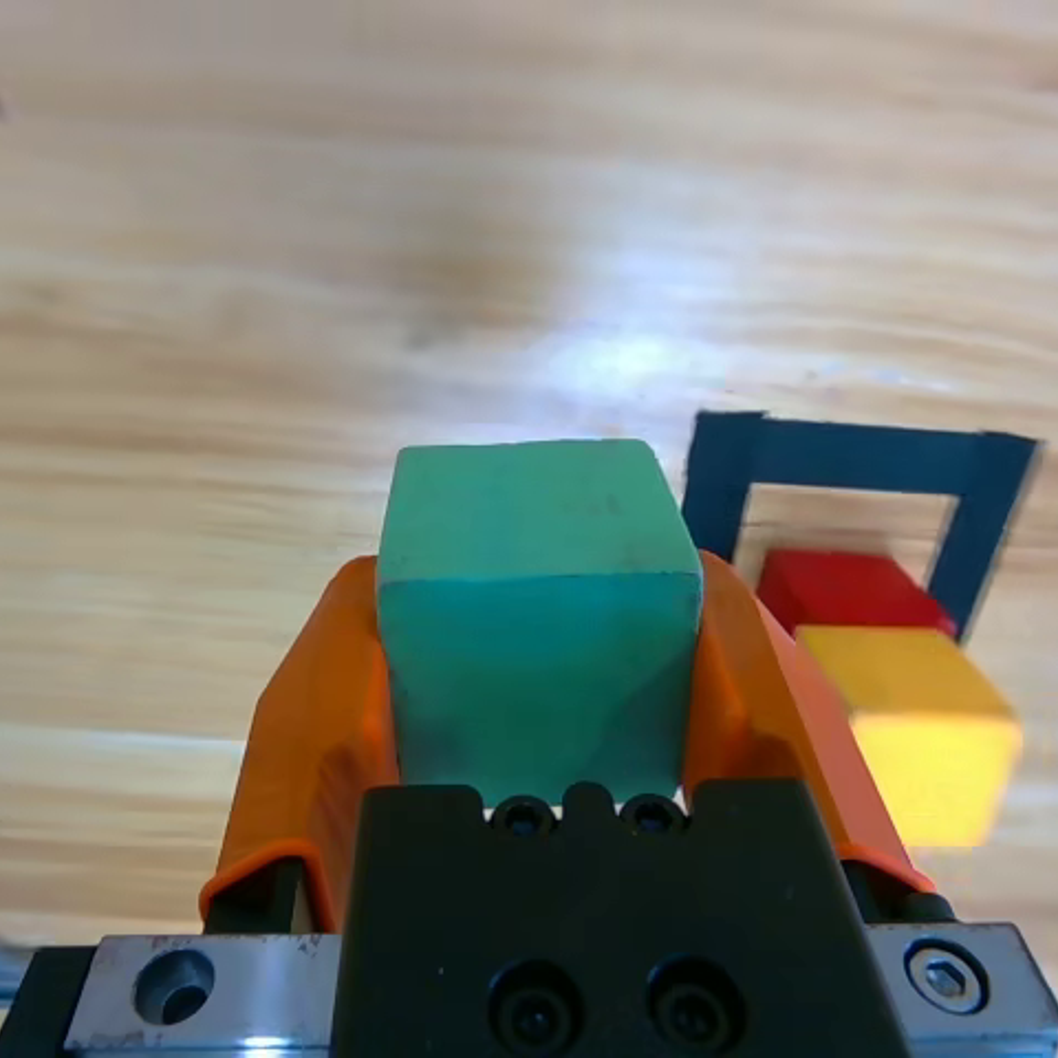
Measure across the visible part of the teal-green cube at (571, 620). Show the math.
Physical span ≈ 4.0 cm
Opposite edges: (380, 627), (700, 616)
Span in the image = sqrt((700 - 380)^2 + (627 - 616)^2) = 320 px
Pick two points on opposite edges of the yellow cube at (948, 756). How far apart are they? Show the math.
Physical span ≈ 5.4 cm
Opposite edges: (881, 629), (989, 834)
Span in the image = sqrt((989 - 881)^2 + (834 - 629)^2) = 232 px
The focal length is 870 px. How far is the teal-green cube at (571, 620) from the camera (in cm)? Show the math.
Depth = focal length * physical span / span in the image = 870 * 4.0 / 320 = 10.9 cm
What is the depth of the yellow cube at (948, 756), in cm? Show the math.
Depth = focal length * physical span / span in the image = 870 * 5.4 / 232 = 20.2 cm
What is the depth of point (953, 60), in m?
0.207
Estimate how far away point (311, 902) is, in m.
0.086
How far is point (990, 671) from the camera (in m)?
0.286
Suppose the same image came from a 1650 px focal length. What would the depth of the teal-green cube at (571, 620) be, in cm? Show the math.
Depth = focal length * physical span / span in the image = 1650 * 4.0 / 320 = 20.6 cm
